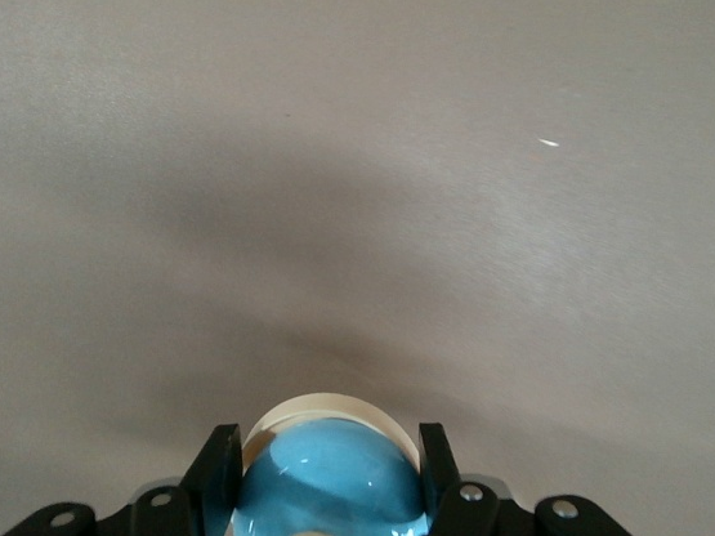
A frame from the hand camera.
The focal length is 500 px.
**Question:** How far is it from the point at (610, 184) over to the blue bell at (329, 507)?
**Answer:** distance from the point at (610, 184) to the blue bell at (329, 507) is roughly 155mm

**Question:** How far away does the blue bell at (329, 507) sit from the point where this was shot?
**Answer:** The camera is separated from the blue bell at (329, 507) by 137mm.

**Question:** Depth reading at the point at (561, 467)?
**Answer:** In camera coordinates, the point at (561, 467) has a depth of 205mm.

**Question:** Depth to the point at (600, 68), please.
**Answer:** The image puts the point at (600, 68) at a depth of 188mm.

